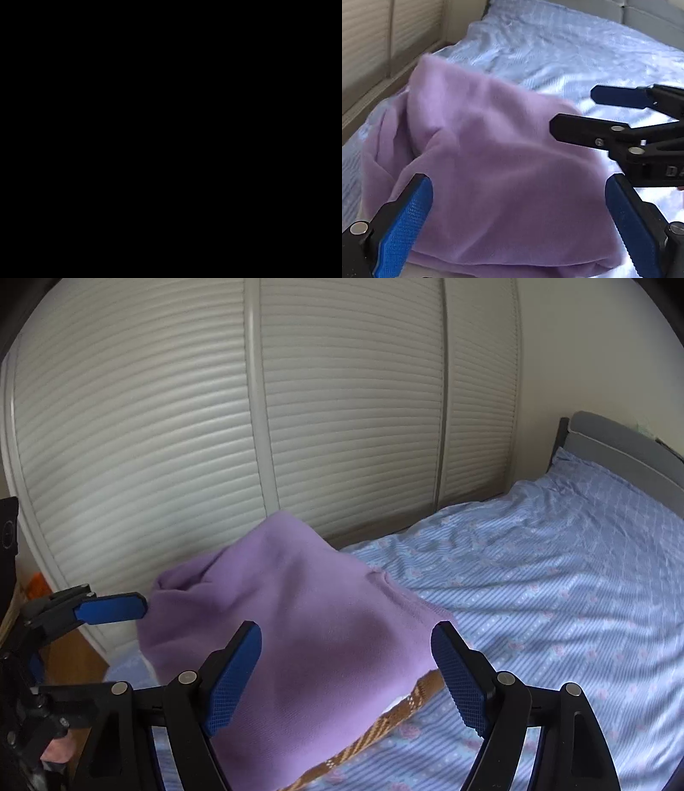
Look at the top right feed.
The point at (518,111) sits 0.166 meters from the camera.
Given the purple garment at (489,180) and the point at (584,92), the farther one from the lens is the point at (584,92).
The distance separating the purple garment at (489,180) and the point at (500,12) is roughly 1.364 meters.
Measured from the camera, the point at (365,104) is 1.141 meters away.
